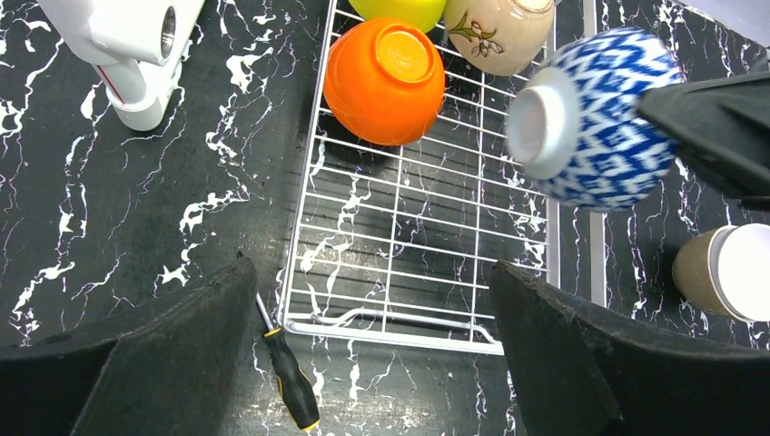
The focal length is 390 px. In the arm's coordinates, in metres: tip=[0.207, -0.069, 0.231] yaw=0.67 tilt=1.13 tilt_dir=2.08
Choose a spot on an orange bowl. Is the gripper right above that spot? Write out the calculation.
Orange bowl: pixel (383, 81)
Where the gripper would land: (299, 291)
Error right in the picture ≈ 0.050 m
Error up in the picture ≈ 0.162 m
Picture right, in the arm's axes = (cos(yaw), sin(yaw)) = (cos(0.67), sin(0.67)) = (0.784, 0.621)
Picture up, in the arm's axes = (-sin(yaw), cos(yaw)) = (-0.621, 0.784)
Move = error right * picture right + error up * picture up = 0.050 * (0.784, 0.621) + 0.162 * (-0.621, 0.784) = (-0.061, 0.158) m
Target = tip + move = (0.207, -0.069) + (-0.061, 0.158) = (0.146, 0.089) m
Length of the move = sqrt((-0.061)^2 + 0.158^2) = 0.169 m
Lined up (within 0.02 m)? 0.169 >= 0.02, so no
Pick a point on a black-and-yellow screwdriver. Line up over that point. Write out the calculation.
Black-and-yellow screwdriver: pixel (295, 388)
Where the gripper would land: (299, 291)
Error right in the picture ≈ 0.003 m
Error up in the picture ≈ -0.077 m
Picture right, in the arm's axes = (cos(yaw), sin(yaw)) = (cos(0.67), sin(0.67)) = (0.784, 0.621)
Picture up, in the arm's axes = (-sin(yaw), cos(yaw)) = (-0.621, 0.784)
Move = error right * picture right + error up * picture up = 0.003 * (0.784, 0.621) + (-0.077) * (-0.621, 0.784) = (0.050, -0.059) m
Target = tip + move = (0.207, -0.069) + (0.050, -0.059) = (0.257, -0.128) m
Length of the move = sqrt(0.050^2 + (-0.059)^2) = 0.077 m
Lined up before moving (within 0.02 m)? 0.077 >= 0.02, so no
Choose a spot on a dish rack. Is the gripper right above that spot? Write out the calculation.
Dish rack: pixel (423, 209)
Where the gripper would land: (299, 291)
Error right in the picture ≈ 0.129 m
Error up in the picture ≈ 0.088 m
Picture right, in the arm's axes = (cos(yaw), sin(yaw)) = (cos(0.67), sin(0.67)) = (0.784, 0.621)
Picture up, in the arm's axes = (-sin(yaw), cos(yaw)) = (-0.621, 0.784)
Move = error right * picture right + error up * picture up = 0.129 * (0.784, 0.621) + 0.088 * (-0.621, 0.784) = (0.046, 0.149) m
Target = tip + move = (0.207, -0.069) + (0.046, 0.149) = (0.253, 0.080) m
Length of the move = sqrt(0.046^2 + 0.149^2) = 0.156 m
Lined up (within 0.02 m)? 0.156 >= 0.02, so no
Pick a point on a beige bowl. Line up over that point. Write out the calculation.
Beige bowl: pixel (498, 29)
Where the gripper would land: (299, 291)
Error right in the picture ≈ 0.169 m
Error up in the picture ≈ 0.247 m
Picture right, in the arm's axes = (cos(yaw), sin(yaw)) = (cos(0.67), sin(0.67)) = (0.784, 0.621)
Picture up, in the arm's axes = (-sin(yaw), cos(yaw)) = (-0.621, 0.784)
Move = error right * picture right + error up * picture up = 0.169 * (0.784, 0.621) + 0.247 * (-0.621, 0.784) = (-0.021, 0.299) m
Target = tip + move = (0.207, -0.069) + (-0.021, 0.299) = (0.186, 0.230) m
Length of the move = sqrt((-0.021)^2 + 0.299^2) = 0.300 m
Lined up before moving (within 0.02 m)? 0.300 >= 0.02, so no
